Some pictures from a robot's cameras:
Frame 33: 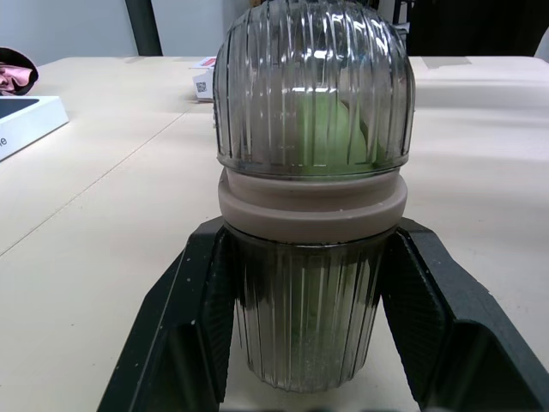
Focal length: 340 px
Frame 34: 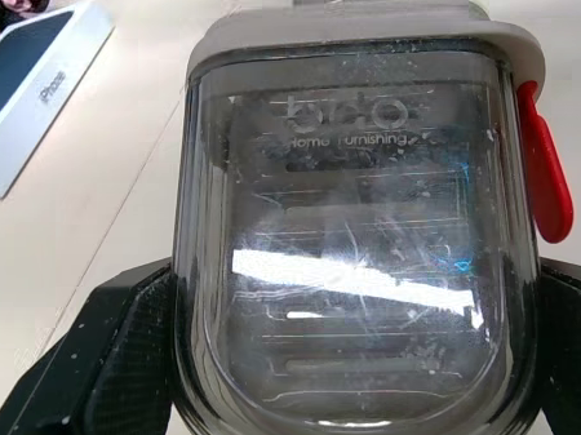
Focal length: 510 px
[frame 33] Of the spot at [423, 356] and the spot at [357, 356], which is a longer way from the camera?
the spot at [357, 356]
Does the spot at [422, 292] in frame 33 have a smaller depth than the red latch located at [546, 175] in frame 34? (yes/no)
yes
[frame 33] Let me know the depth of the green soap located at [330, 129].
6.1cm
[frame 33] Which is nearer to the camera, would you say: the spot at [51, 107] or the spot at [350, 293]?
the spot at [350, 293]
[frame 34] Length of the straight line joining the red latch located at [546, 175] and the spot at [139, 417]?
8.3cm
